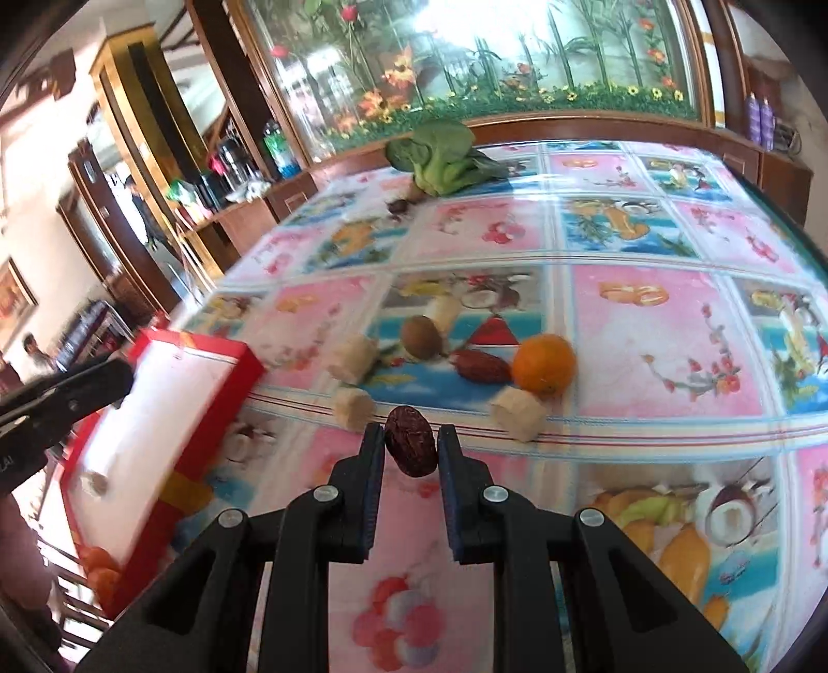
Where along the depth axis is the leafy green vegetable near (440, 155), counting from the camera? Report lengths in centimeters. Roughly 32.9 centimeters from the viewpoint.
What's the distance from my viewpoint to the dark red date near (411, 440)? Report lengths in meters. 0.113 meters, roughly.
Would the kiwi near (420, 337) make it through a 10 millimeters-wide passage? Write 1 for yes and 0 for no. 0
